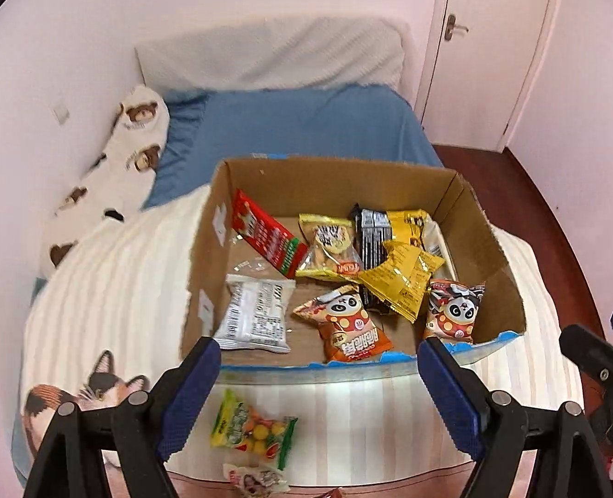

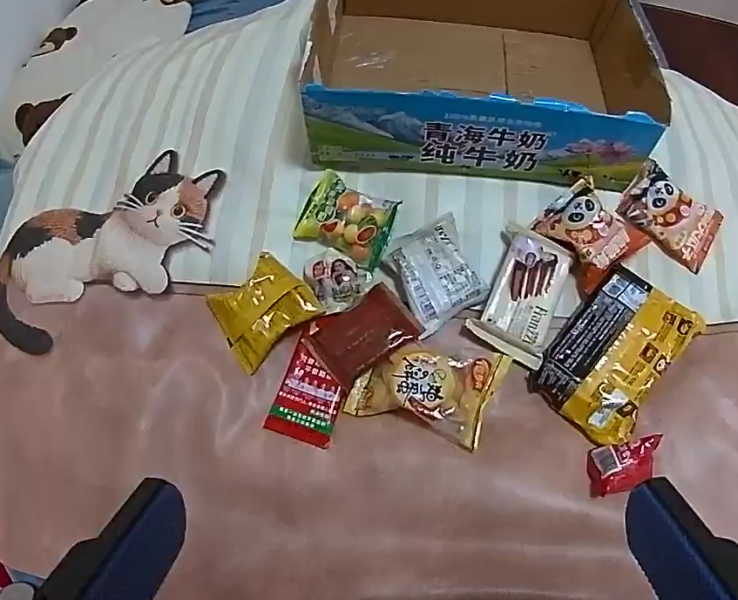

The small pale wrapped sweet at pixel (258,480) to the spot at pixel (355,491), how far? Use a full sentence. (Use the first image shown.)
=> The direct distance between the small pale wrapped sweet at pixel (258,480) and the spot at pixel (355,491) works out to 109 mm.
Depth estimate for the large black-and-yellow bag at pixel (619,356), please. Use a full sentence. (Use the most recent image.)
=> The large black-and-yellow bag at pixel (619,356) appears at a camera distance of 379 mm.
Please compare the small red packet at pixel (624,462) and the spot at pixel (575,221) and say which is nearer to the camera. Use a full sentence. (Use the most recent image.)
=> Between the small red packet at pixel (624,462) and the spot at pixel (575,221), the one more in the foreground is the small red packet at pixel (624,462).
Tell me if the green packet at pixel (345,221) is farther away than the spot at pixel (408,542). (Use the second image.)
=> Yes.
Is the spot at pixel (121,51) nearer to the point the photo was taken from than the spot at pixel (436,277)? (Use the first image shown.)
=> No.
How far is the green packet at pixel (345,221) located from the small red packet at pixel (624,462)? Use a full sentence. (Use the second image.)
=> The Euclidean distance from the green packet at pixel (345,221) to the small red packet at pixel (624,462) measures 287 mm.
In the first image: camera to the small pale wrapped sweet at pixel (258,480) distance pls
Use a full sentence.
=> The depth at the small pale wrapped sweet at pixel (258,480) is 233 mm.
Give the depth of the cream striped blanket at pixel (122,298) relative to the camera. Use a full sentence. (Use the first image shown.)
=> Relative to the camera, the cream striped blanket at pixel (122,298) sits at a depth of 328 mm.
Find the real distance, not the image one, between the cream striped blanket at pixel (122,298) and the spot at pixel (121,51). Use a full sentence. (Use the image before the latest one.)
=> The direct distance between the cream striped blanket at pixel (122,298) and the spot at pixel (121,51) works out to 1466 mm.
